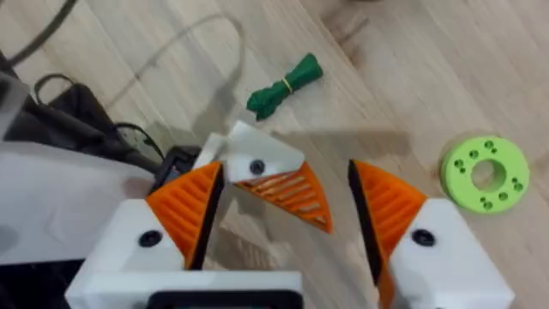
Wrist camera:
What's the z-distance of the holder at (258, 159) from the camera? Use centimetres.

20.8 centimetres.

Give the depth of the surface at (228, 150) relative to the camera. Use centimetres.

The surface at (228, 150) sits about 20.7 centimetres away.

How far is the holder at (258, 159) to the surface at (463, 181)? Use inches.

~10.5 inches

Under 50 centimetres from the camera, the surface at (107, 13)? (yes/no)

yes

